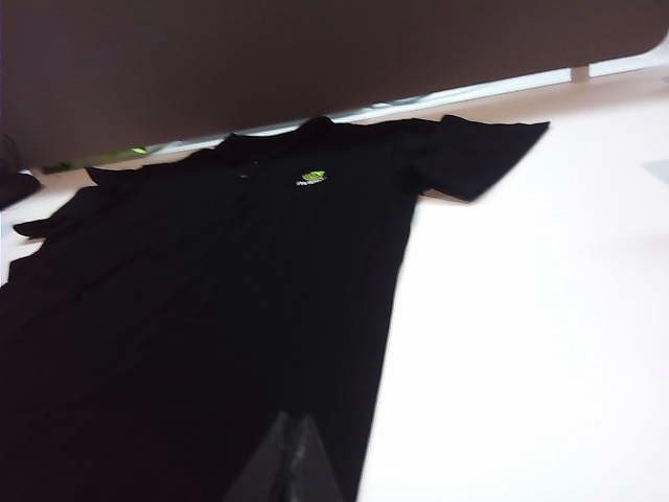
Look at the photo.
Depth estimate for point (356, 460), please.
Answer:
about 26.3 centimetres
Between point (414, 360) and point (227, 265), how far is it?
Answer:
about 22.7 centimetres
How far off is point (186, 143) from whoever took this picture?
Answer:
about 86.6 centimetres
farther from camera: point (564, 213) or point (365, 71)?
Answer:
point (365, 71)
How far away from the viewer does point (227, 265) sit?
Answer:
about 46.4 centimetres
How far is point (517, 178) from me, looking through this camera?
Answer:
about 47.7 centimetres
Let me know the depth of point (414, 360).
Answer:
about 31.3 centimetres
